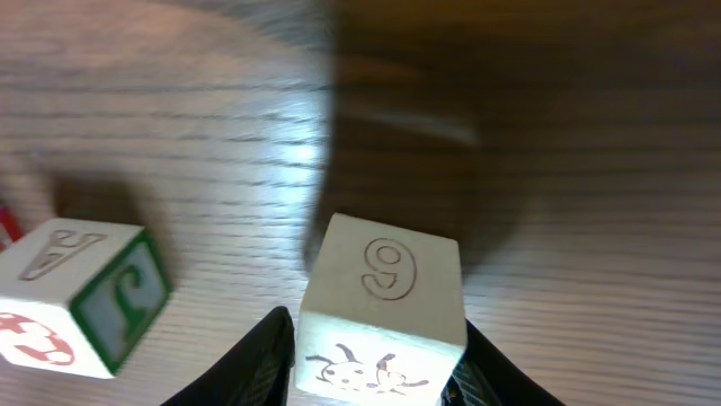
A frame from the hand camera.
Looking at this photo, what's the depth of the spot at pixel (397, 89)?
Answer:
0.071 m.
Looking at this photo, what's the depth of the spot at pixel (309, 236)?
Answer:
0.096 m.
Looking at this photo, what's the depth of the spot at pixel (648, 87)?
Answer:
0.064 m.
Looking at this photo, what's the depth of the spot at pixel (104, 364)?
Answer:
0.092 m.
